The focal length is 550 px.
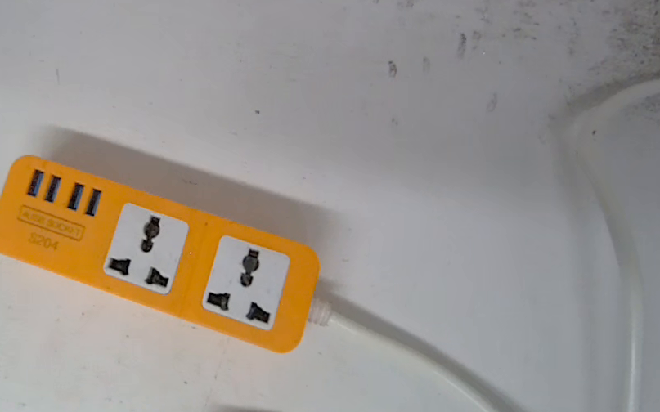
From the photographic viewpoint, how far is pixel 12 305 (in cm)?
25.7

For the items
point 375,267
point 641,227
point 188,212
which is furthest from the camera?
point 641,227

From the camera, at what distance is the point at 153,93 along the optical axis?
29.4cm

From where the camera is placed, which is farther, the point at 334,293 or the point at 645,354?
the point at 645,354

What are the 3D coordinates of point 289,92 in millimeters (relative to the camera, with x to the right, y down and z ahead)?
(-24, -58, 312)

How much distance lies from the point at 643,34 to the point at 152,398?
320 mm

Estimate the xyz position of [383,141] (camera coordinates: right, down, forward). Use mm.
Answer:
(25, -32, 319)

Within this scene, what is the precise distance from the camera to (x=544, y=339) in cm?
31.9

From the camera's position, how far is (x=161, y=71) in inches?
11.72

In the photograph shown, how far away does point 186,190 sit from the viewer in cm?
28.9

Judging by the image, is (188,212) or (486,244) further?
(486,244)

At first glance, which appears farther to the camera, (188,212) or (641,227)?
(641,227)

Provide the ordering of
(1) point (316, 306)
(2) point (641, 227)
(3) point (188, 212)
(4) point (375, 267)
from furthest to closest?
(2) point (641, 227), (4) point (375, 267), (1) point (316, 306), (3) point (188, 212)

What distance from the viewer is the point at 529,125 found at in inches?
13.33

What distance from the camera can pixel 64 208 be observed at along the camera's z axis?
0.796 ft

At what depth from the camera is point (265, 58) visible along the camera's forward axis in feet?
1.03

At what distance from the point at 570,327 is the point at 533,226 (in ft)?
0.16

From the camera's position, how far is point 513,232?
32.6 centimetres

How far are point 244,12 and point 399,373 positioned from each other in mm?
199

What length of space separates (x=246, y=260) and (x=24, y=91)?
156 millimetres

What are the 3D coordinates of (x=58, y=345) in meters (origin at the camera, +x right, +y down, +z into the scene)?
(-0.138, 0.068, 0.259)

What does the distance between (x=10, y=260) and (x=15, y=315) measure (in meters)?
0.03

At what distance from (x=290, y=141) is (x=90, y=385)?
0.529 ft
